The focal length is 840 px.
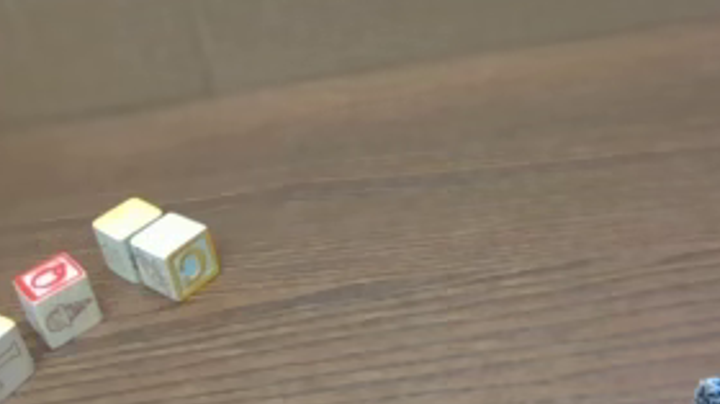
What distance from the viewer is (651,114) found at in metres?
0.508

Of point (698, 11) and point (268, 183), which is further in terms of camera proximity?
point (698, 11)

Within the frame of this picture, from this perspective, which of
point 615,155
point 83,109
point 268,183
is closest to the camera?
point 615,155

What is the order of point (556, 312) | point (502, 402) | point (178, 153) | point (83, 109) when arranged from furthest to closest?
point (83, 109), point (178, 153), point (556, 312), point (502, 402)

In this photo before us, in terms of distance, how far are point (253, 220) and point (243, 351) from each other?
0.110 m

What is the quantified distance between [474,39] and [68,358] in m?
0.367

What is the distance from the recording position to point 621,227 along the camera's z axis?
0.422m

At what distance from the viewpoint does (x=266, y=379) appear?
374 millimetres

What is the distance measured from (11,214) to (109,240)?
0.141m

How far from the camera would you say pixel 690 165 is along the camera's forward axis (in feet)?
1.503

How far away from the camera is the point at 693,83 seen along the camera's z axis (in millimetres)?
533

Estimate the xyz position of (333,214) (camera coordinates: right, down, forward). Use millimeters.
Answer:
(-16, 6, 475)

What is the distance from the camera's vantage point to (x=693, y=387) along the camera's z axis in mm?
334

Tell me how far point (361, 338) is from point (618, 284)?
11.7 cm

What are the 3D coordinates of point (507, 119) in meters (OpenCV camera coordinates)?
(0.092, -0.053, 0.535)

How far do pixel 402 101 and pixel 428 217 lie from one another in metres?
0.147

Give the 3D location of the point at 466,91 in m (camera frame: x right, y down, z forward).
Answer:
(0.072, -0.077, 0.576)

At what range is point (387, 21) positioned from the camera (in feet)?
2.006

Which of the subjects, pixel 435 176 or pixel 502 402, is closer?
pixel 502 402

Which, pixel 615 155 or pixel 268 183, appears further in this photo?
pixel 268 183

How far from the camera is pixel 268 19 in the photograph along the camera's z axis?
61.3 cm

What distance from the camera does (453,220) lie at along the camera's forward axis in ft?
1.481

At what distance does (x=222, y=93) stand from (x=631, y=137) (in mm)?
307
